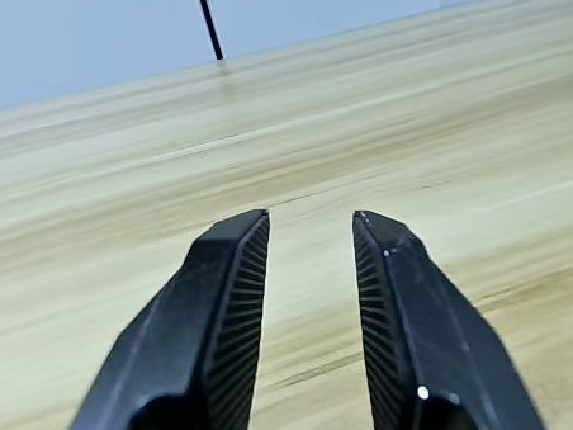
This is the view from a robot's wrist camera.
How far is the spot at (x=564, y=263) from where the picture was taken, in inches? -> 5.0
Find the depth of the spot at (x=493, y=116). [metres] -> 0.243
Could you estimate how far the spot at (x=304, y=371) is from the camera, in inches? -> 4.5
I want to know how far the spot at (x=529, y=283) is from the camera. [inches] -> 4.9
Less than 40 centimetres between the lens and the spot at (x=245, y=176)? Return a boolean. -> true
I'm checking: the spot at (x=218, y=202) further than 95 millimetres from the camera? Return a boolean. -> true
